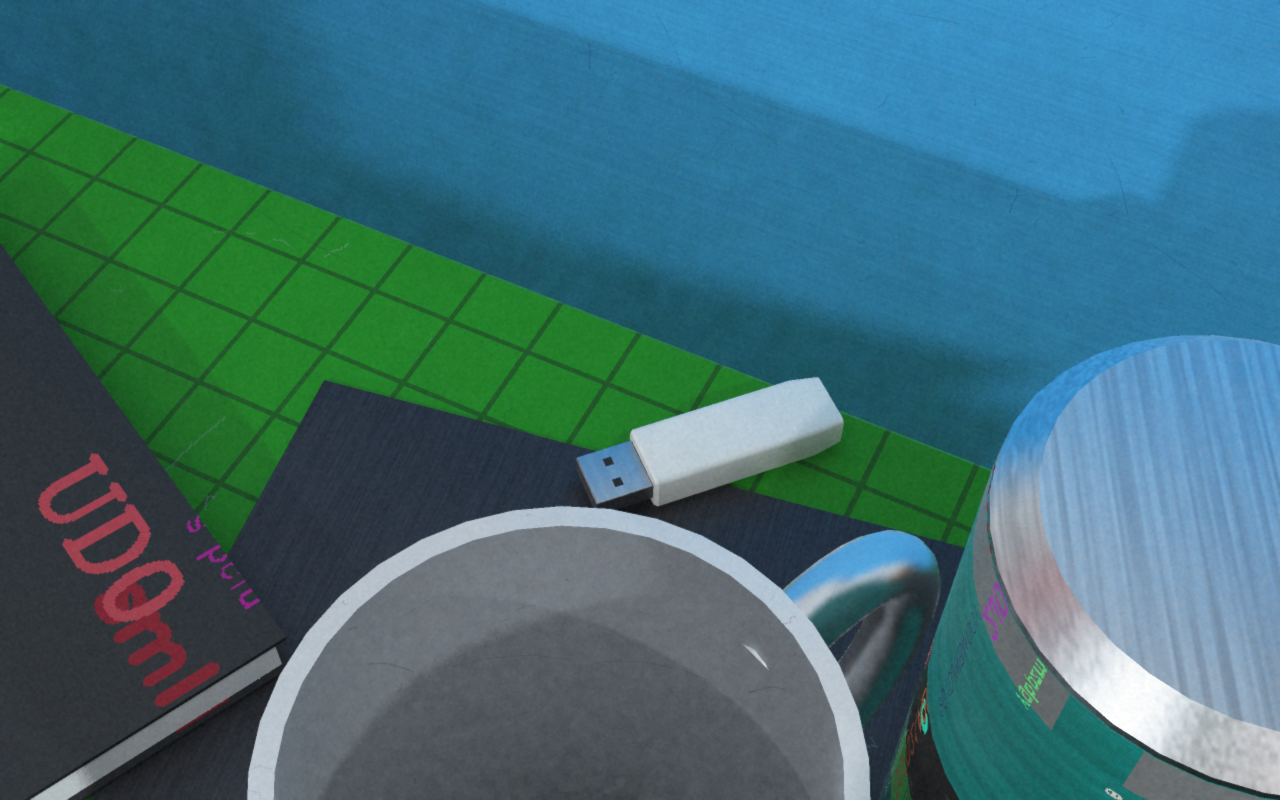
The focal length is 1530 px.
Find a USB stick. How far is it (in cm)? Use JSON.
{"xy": [713, 446], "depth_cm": 30.5}
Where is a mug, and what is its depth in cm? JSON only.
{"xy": [594, 668], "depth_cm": 23.0}
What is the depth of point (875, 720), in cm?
28.0
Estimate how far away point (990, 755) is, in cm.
16.1
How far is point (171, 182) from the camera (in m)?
0.361
